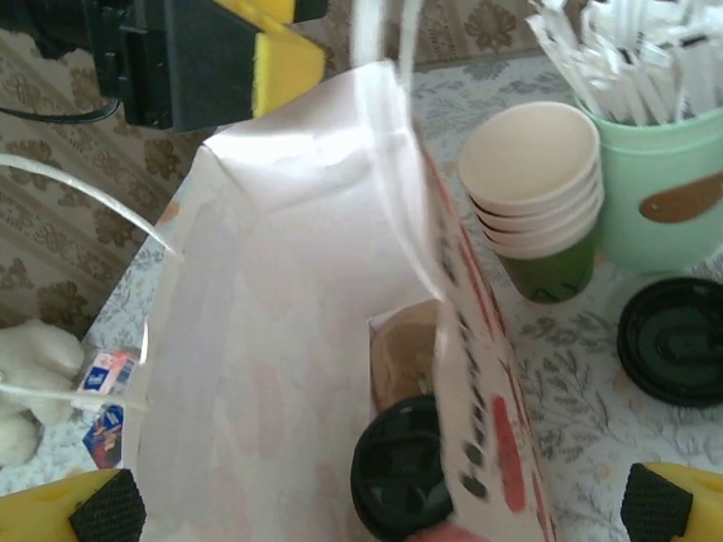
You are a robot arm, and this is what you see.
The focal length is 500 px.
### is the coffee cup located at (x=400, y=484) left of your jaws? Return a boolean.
false

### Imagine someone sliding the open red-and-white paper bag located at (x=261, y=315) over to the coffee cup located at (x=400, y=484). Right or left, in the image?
right

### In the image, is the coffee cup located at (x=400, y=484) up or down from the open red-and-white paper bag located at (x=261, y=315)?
down

